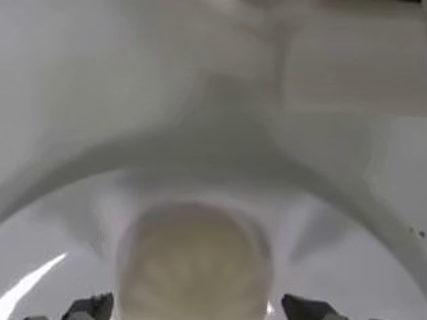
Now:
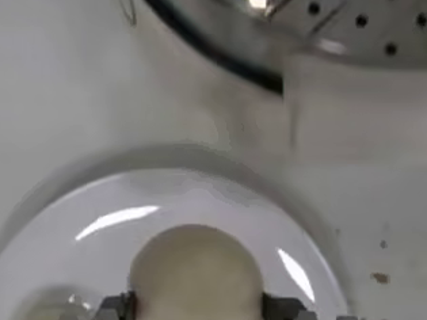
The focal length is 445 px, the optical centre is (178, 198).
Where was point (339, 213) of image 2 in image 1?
[424, 210]
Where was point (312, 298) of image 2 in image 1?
out of view
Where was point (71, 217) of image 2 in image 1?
[26, 247]
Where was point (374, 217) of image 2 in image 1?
out of view
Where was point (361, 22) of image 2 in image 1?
out of view
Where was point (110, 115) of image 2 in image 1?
[77, 92]
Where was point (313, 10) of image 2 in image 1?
out of view
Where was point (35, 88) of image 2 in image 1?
out of view
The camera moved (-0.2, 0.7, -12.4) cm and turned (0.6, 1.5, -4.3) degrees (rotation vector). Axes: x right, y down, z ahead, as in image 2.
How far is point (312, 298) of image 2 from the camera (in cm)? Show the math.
In image 1: out of view, so can't triangulate
Estimated depth ≈ 37.1 cm
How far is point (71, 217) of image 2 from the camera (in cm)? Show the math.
In image 1: (26, 247)
Lens distortion: small
With the camera's turn undone = (26, 247) rotated by (-0.6, -1.5, 4.3) degrees = (9, 240)
Disparity in x = 9 - 71 = -62 px
Pixels from centre = 9 - 178 = -169 px
Depth = (focal length · move right - pixels from centre · move ahead) / disparity = (445 · (-0.2) - (-169) · (-12.4)) / (-62) = (-89 - 2095.6) / (-62) = -2184.6 / (-62) = 35.2 cm
